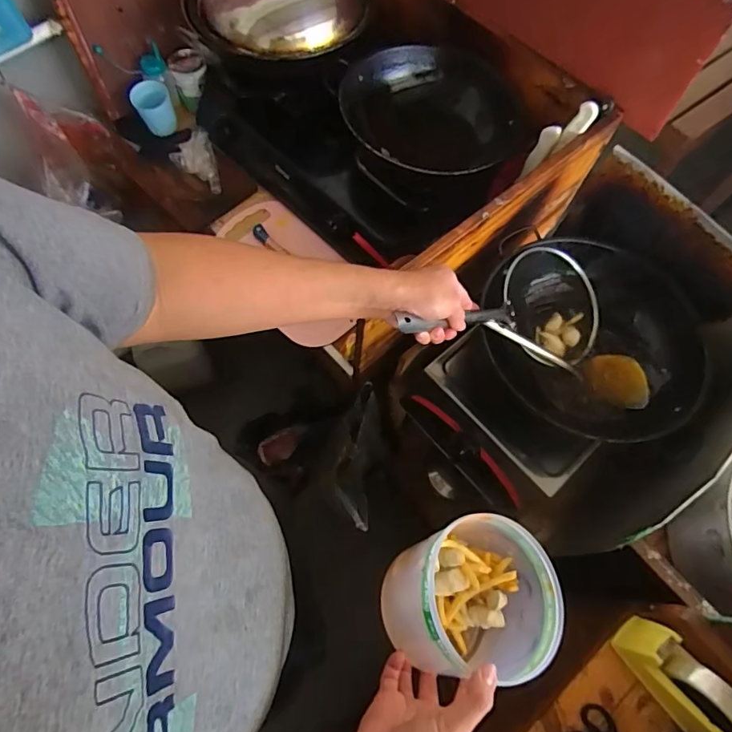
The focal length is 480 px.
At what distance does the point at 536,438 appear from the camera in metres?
0.753

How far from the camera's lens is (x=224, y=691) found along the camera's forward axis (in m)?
0.332

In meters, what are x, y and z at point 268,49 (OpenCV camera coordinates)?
(-0.166, -0.542, 0.811)

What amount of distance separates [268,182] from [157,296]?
629mm

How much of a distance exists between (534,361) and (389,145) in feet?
1.465

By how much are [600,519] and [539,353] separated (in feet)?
0.927

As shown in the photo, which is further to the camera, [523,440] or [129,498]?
[523,440]

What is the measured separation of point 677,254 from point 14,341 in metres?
0.807

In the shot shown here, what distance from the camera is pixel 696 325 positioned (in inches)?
28.99

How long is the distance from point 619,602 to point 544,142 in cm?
71.7

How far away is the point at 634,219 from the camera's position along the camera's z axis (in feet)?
2.385

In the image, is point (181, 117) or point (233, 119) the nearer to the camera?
point (233, 119)

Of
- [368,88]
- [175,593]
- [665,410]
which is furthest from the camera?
[368,88]

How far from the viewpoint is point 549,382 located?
0.746 meters

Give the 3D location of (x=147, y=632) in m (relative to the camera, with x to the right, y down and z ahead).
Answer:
(-0.120, 0.146, 0.267)

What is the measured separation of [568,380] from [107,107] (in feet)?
3.637

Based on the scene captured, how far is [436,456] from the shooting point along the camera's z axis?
4.598ft

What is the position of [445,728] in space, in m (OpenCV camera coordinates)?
(0.063, 0.286, 0.386)

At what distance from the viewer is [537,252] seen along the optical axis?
2.522 feet

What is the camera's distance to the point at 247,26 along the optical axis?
32.88 inches

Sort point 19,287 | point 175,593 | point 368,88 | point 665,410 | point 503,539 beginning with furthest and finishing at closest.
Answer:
point 368,88 > point 665,410 > point 503,539 > point 175,593 > point 19,287

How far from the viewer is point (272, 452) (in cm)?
116.1

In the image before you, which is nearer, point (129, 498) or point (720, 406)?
point (129, 498)
